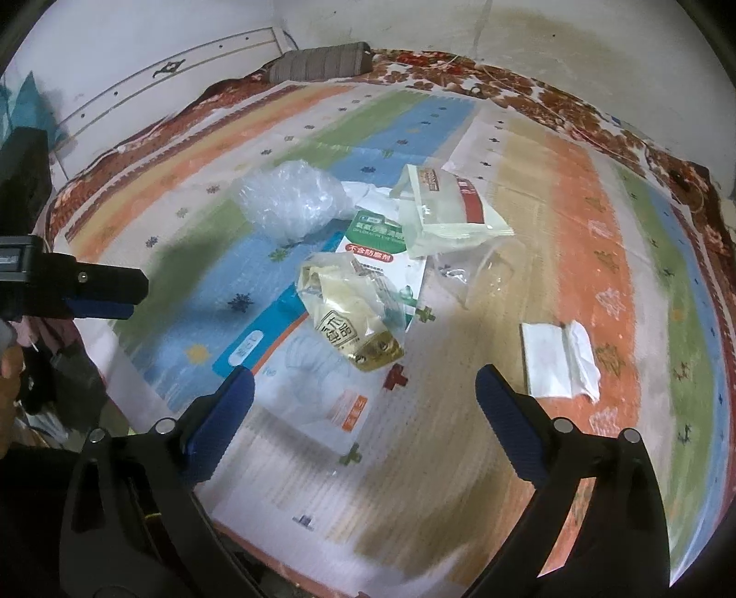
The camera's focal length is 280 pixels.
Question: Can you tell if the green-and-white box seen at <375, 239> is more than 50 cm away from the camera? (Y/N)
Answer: N

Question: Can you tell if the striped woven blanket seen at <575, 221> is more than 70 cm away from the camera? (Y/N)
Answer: N

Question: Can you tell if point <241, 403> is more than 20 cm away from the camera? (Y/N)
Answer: N

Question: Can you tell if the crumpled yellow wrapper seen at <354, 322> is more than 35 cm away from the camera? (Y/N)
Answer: N

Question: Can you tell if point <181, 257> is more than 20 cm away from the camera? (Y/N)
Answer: Y

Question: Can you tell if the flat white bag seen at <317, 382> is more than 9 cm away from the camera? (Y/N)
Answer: Y

